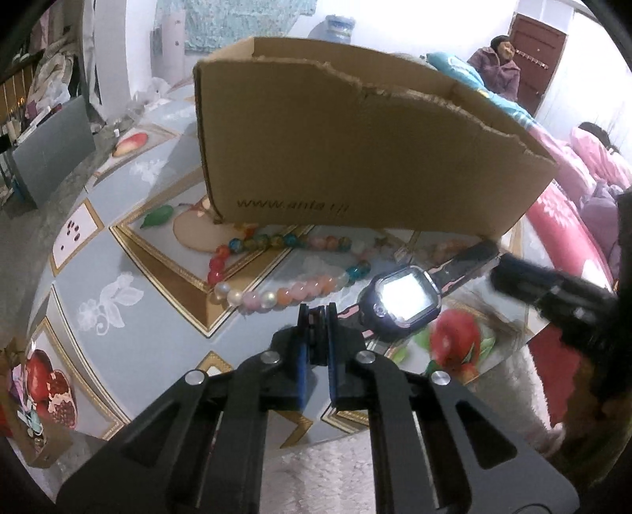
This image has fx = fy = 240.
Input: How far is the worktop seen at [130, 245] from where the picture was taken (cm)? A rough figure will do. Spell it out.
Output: fourteen centimetres
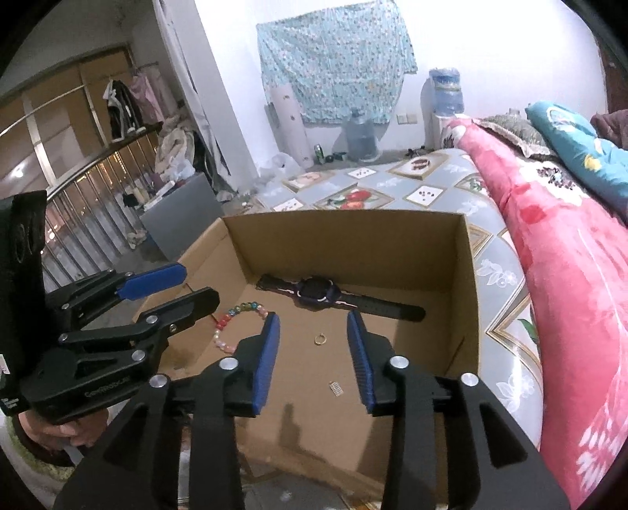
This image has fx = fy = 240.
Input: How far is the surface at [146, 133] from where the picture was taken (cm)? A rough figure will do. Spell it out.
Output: one hundred ninety-two centimetres
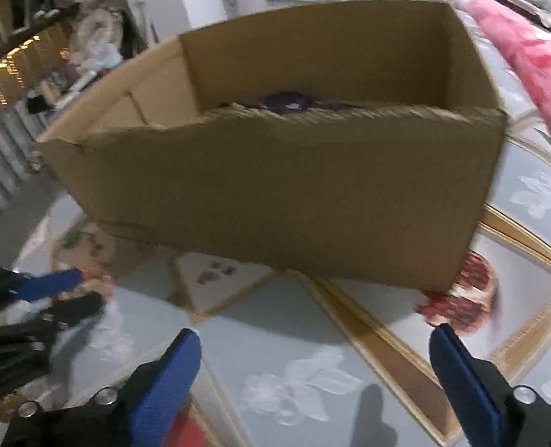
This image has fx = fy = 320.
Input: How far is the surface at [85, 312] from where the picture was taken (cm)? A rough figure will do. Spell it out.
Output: eighteen centimetres
